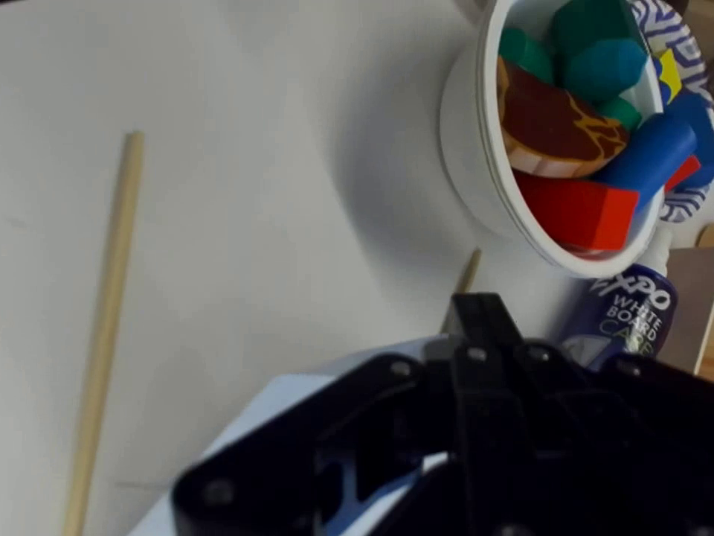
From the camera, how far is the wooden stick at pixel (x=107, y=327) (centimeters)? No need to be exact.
~19 cm

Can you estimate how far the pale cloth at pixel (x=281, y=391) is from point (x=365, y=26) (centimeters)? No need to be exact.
~18 cm

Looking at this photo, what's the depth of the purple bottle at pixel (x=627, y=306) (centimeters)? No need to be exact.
~32 cm

